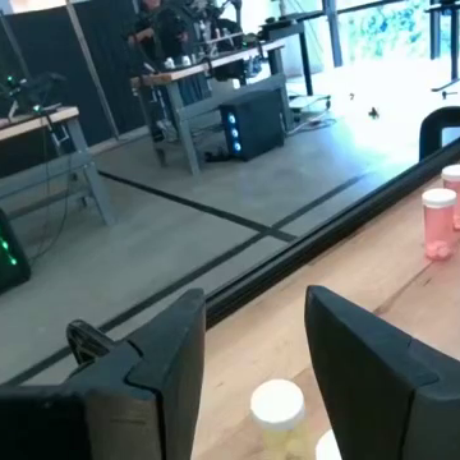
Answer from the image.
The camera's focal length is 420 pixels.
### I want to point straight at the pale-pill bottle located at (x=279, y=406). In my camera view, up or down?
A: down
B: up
A

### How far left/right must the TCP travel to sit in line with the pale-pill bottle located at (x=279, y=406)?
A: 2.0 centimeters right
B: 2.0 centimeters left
A

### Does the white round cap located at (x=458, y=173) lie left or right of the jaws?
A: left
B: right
B

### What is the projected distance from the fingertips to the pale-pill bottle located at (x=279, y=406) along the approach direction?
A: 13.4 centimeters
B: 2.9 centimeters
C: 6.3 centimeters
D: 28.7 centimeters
C

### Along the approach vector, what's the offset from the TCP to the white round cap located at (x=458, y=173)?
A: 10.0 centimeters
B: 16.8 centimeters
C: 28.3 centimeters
C

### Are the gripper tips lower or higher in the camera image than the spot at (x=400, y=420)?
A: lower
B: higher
B

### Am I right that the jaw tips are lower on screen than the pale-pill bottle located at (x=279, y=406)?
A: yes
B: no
B

